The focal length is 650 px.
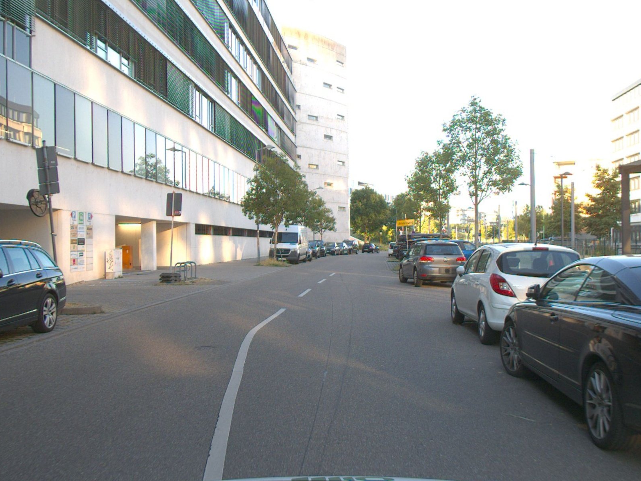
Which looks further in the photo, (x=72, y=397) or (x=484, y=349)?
(x=484, y=349)

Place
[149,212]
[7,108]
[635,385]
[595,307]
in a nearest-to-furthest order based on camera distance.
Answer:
[635,385]
[595,307]
[7,108]
[149,212]

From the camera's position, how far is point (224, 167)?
43.7 metres

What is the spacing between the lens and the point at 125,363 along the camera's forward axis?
26.9 feet

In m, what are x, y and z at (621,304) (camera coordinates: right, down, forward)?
(2.37, 0.48, 5.14)

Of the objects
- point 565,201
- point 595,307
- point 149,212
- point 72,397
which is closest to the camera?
point 595,307

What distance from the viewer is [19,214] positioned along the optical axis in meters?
21.4

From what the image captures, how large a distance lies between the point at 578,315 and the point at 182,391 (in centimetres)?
394

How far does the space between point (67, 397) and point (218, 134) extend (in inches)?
1460

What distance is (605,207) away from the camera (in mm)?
63544

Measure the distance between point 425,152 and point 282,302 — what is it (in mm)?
24390

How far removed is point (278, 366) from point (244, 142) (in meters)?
43.9

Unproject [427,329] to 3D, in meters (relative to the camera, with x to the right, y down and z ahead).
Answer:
(1.90, 1.51, 11.55)

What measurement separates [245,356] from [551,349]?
4.14m

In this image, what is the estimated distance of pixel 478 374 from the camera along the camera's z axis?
7.71 m

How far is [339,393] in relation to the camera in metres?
6.63

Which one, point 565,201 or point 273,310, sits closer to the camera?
point 273,310

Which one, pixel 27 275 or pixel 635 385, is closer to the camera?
pixel 635 385

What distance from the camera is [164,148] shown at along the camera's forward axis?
104 feet

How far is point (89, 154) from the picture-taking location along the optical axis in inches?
908

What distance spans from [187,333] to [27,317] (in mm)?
2503

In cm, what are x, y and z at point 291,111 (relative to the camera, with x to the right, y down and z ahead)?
(-358, -1500, 7869)

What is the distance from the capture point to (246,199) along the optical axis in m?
40.7
